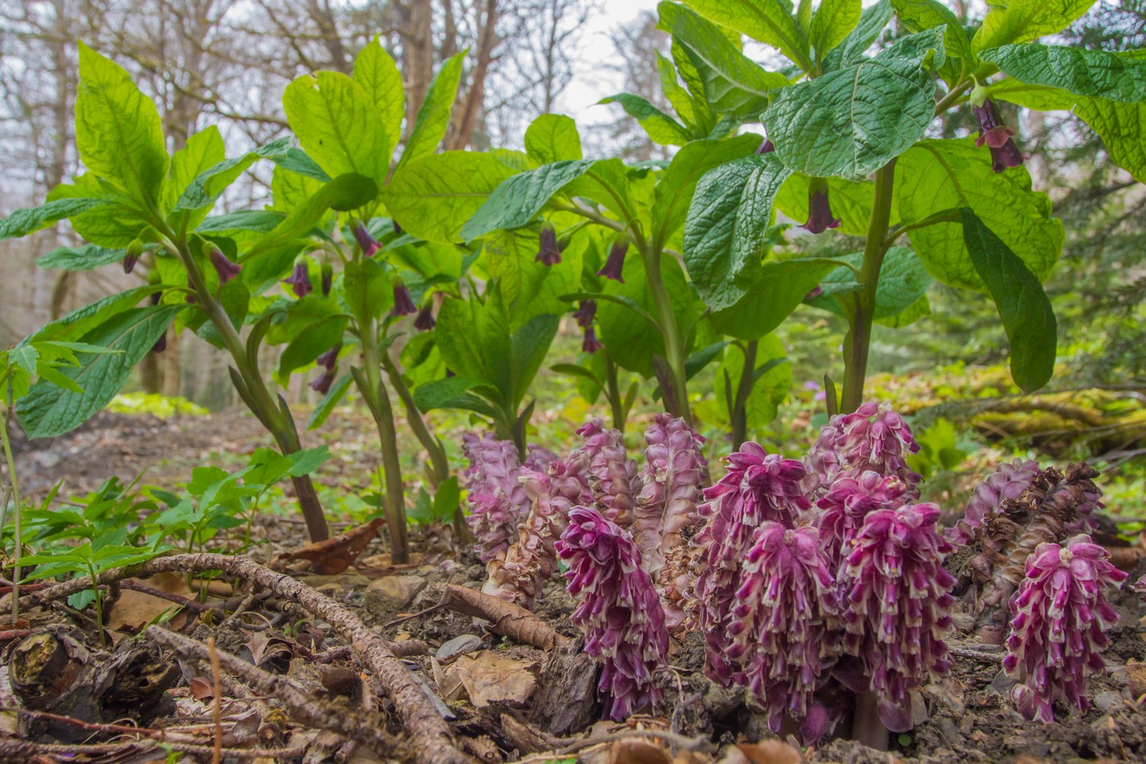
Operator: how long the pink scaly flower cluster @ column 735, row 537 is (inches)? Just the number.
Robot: 3.2
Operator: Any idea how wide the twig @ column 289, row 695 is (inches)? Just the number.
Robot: 0.3
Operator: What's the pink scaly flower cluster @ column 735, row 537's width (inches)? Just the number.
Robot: 1.3
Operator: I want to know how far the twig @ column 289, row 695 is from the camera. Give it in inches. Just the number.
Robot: 11.2
